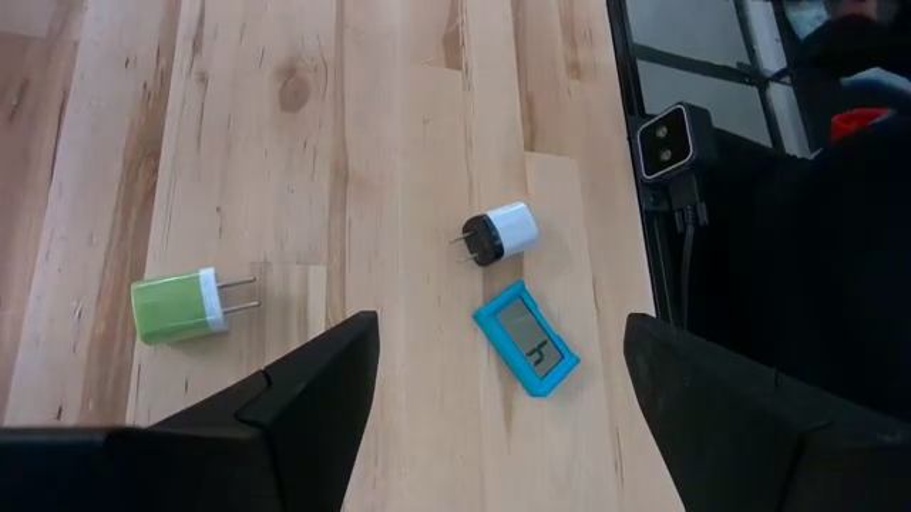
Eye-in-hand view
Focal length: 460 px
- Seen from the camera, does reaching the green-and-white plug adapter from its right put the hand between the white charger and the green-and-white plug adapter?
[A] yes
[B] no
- [A] yes
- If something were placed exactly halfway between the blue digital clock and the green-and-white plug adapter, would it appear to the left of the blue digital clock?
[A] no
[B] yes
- [B] yes
